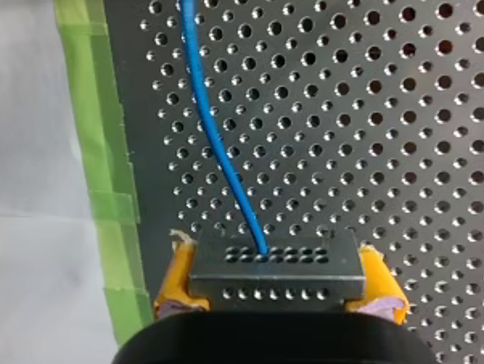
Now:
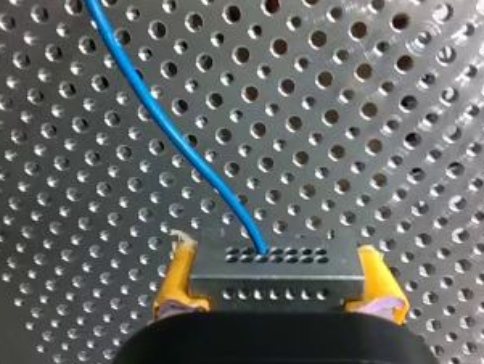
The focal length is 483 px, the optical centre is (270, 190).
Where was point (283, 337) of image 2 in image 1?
on the gripper
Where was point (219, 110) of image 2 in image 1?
[411, 125]
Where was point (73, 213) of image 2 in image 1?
[258, 194]
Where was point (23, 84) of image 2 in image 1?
[245, 82]
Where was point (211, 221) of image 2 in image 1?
[378, 220]
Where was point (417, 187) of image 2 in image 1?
out of view
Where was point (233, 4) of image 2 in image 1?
[448, 38]
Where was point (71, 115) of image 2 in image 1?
[279, 112]
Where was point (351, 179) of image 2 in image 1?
out of view
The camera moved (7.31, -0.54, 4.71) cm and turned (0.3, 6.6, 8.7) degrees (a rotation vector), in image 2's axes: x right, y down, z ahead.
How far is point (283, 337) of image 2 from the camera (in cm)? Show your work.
In image 1: it moves with the camera, so can't triangulate
Depth by eye ≈ 8.4 cm
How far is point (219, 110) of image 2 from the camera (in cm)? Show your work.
In image 1: (411, 125)
Lens distortion: small
Without the rotation = (411, 125) rotated by (-0.3, -6.6, -8.7) degrees = (342, 113)
Parallax in x = 342 - 219 = 123 px
Pixels from centre = 342 - 270 = 72 px
Depth = (focal length · move right - pixels from centre · move ahead) / parallax = (483 · 7.31 - 72 · 4.71) / 123 = (3530.73 - 339.12) / 123 = 3191.61 / 123 = 25.9 cm
